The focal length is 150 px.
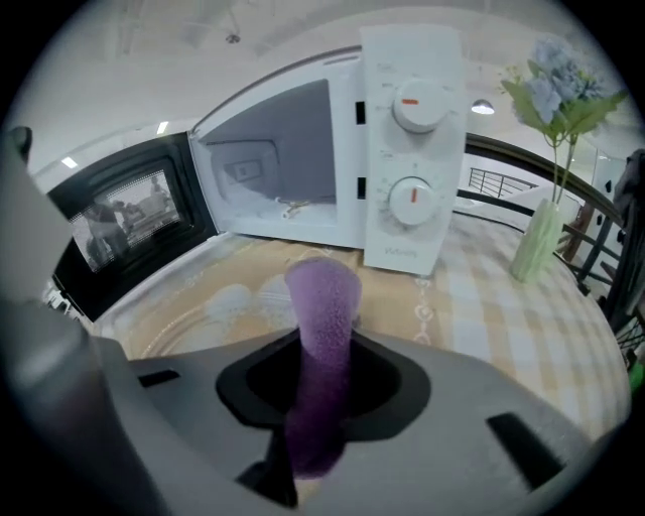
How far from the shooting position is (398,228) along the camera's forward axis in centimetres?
13.2

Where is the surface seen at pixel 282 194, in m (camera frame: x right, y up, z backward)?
(-0.123, 0.177, -0.426)

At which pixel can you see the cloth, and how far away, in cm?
(324, 301), 9.4 cm

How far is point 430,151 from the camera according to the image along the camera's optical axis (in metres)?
0.088

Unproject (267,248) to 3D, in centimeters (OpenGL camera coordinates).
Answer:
(-9.8, 0.9, -25.5)

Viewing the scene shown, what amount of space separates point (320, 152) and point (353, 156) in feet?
0.839

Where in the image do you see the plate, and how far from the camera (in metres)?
(226, 301), 0.157 metres

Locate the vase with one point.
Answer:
(538, 238)

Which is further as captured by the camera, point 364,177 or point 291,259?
point 291,259

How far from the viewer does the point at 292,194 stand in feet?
1.375

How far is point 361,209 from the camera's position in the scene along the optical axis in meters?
0.166

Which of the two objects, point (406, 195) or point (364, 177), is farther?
point (364, 177)

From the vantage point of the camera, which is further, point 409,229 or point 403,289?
point 403,289

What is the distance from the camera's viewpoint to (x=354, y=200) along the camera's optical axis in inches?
6.48

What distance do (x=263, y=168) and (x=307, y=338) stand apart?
46.5 cm

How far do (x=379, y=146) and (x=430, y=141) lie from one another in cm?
4.0

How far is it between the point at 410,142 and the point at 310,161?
33.3 centimetres

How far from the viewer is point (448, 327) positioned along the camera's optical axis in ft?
0.351

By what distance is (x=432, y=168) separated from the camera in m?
0.094

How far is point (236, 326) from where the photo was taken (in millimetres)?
130
